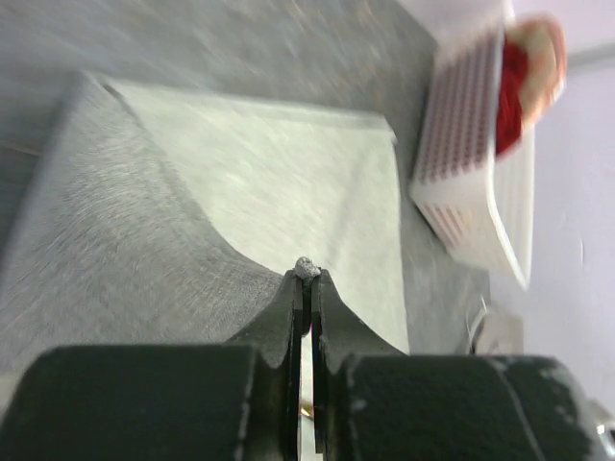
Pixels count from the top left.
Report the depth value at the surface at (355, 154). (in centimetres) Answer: The camera is 36.1 centimetres from the surface at (355, 154).
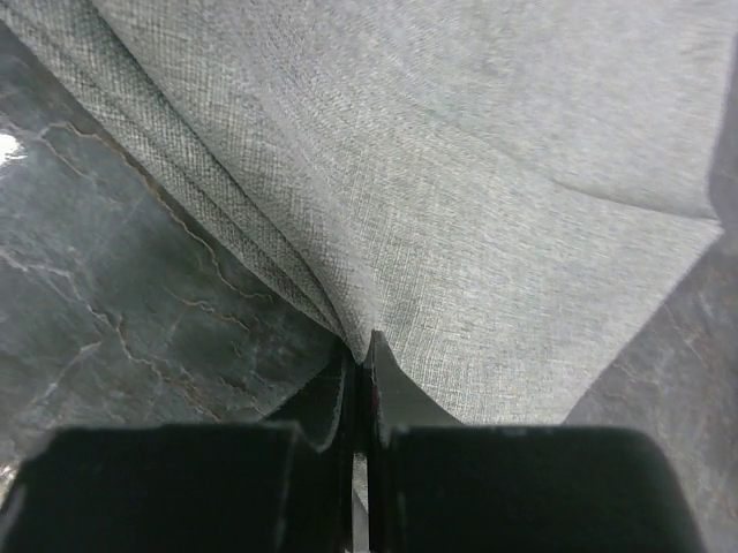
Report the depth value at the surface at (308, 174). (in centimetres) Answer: The camera is 12.8 centimetres from the surface at (308, 174).
